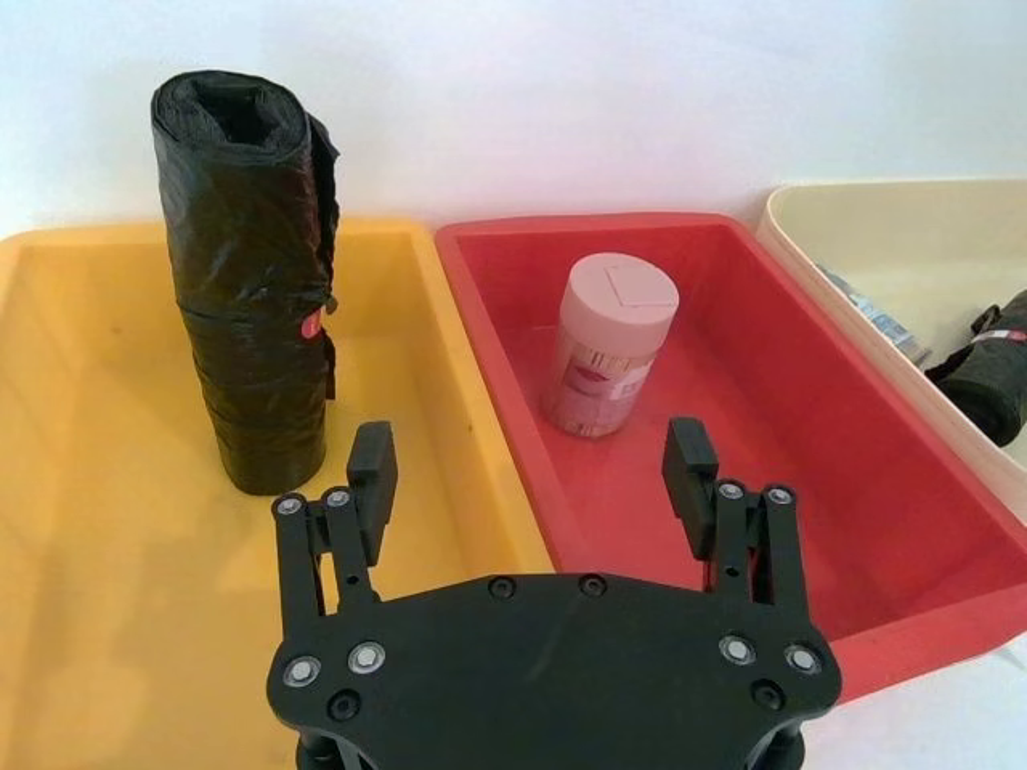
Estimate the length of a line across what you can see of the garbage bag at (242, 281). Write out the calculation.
True size ≈ 4.9 cm
Edge pixels: (176, 290), (332, 271)
Size in pixels = √((332 − 176)² + (290 − 271)²) = 157 px
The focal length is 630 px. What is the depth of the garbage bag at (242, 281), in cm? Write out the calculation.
Distance = focal length × true size ÷ size in pixels = 630 × 4.9 ÷ 157 = 19.7 cm
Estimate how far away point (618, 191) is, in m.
0.354
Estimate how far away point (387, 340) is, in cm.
35.5
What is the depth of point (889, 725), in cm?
26.4
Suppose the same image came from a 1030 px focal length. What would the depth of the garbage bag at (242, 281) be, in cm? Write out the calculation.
Distance = focal length × true size ÷ size in pixels = 1030 × 4.9 ÷ 157 = 32.1 cm
